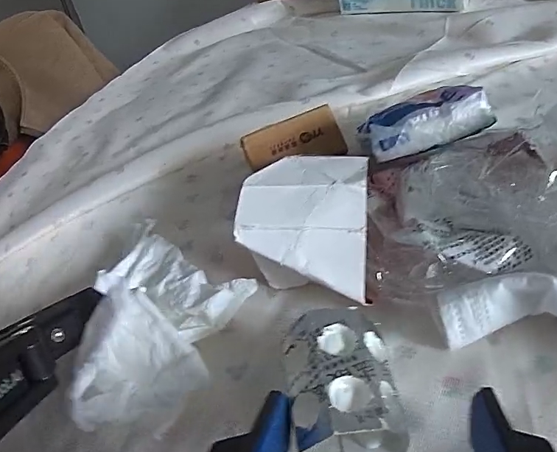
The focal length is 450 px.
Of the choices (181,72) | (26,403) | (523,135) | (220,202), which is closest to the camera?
(26,403)

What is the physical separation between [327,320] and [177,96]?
33.6cm

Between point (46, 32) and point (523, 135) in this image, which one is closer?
point (523, 135)

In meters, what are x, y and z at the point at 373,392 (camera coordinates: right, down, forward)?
(0.024, 0.043, 0.109)

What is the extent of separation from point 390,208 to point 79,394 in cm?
13.5

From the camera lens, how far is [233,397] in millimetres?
154

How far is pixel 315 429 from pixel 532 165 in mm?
127

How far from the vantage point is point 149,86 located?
465mm

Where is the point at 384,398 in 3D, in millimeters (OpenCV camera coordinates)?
(26, 45, 109)

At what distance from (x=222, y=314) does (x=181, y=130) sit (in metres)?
0.199

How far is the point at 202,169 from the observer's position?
0.281 m

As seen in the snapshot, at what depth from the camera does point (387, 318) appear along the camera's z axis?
15.8 cm

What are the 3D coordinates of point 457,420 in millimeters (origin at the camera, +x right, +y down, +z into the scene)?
(53, 60, 121)

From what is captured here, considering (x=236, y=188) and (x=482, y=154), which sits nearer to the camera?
(x=482, y=154)

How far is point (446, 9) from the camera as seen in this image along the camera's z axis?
0.418 m

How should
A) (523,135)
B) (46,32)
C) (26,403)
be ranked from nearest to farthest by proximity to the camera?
(26,403) → (523,135) → (46,32)

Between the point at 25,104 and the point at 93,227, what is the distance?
45.8 centimetres

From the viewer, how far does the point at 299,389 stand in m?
0.116

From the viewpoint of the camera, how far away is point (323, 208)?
0.536 ft

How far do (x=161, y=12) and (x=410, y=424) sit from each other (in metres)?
1.553

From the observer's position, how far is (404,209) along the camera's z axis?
17.1 centimetres

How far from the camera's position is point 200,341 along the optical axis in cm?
17.7

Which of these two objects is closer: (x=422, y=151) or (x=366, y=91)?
(x=422, y=151)
